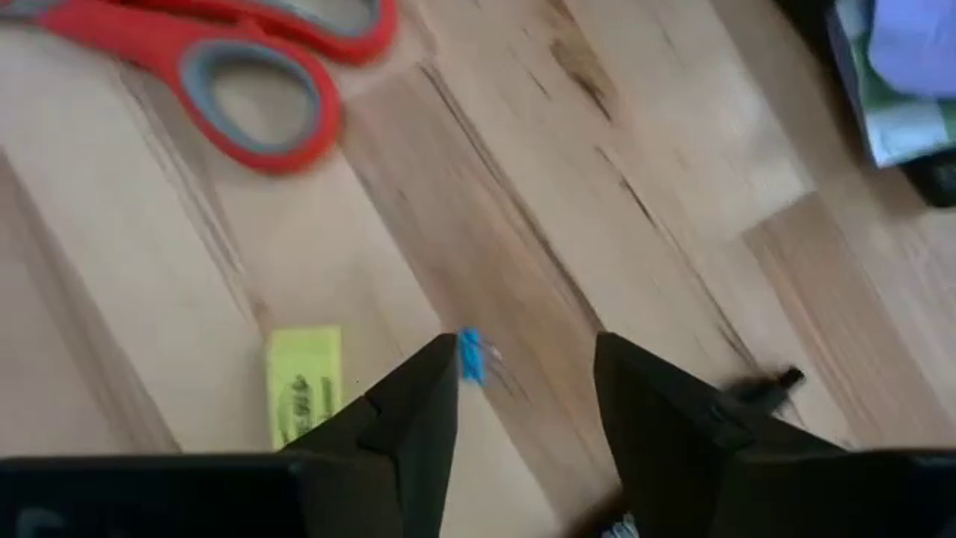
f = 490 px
If the photo were a map with north at the top, would the yellow eraser be south of the scissors?
yes

With a left-right mirroring error, which side of the gripper would the scissors show up on in the camera image, right or left?
right

For the yellow eraser to come late in a sideways sweep across the picture, which side should the sweep start on, right or left?
right

Relative to the yellow eraser, is a leftward gripper move in the camera view a move away from or toward it?
toward

